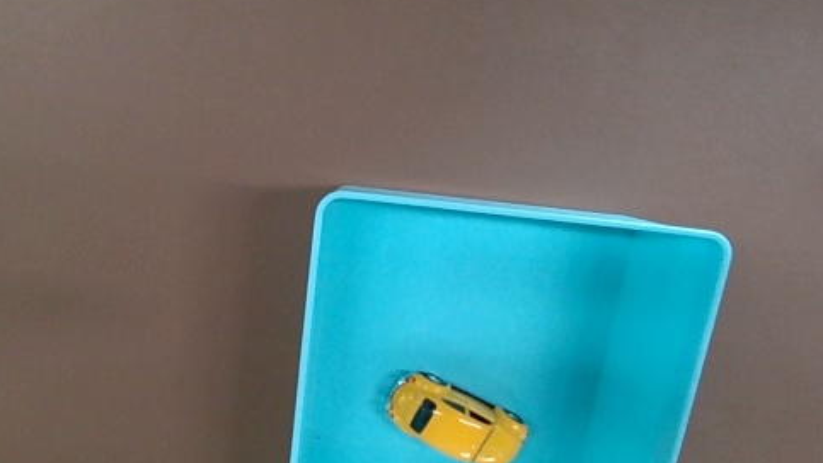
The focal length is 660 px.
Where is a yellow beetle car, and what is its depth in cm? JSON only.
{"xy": [459, 422], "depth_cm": 47.1}
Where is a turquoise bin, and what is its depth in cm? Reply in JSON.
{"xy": [568, 315], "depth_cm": 49.1}
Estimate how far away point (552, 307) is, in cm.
49.0
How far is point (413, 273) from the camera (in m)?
0.484
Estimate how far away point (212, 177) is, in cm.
46.8
